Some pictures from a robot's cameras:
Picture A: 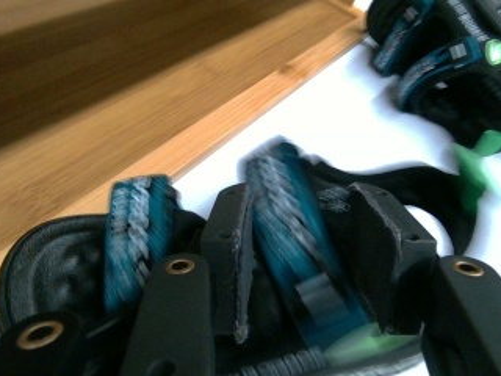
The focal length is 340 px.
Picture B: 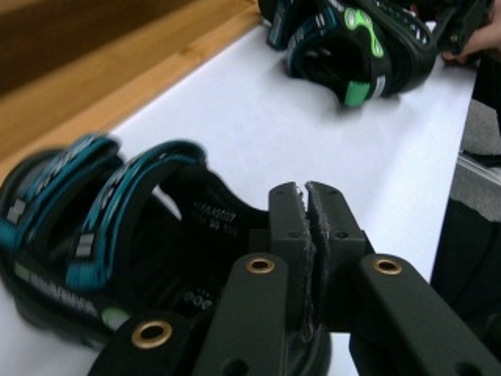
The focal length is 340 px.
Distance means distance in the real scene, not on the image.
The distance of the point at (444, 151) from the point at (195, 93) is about 23 cm.
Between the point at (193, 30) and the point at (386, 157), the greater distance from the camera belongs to the point at (193, 30).
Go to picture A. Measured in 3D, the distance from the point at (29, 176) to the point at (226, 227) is 15 cm.
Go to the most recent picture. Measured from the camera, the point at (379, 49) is 28 cm away.
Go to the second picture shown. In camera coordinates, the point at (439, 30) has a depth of 33 cm.
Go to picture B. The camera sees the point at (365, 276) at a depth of 7 cm.
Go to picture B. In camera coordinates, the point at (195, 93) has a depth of 29 cm.
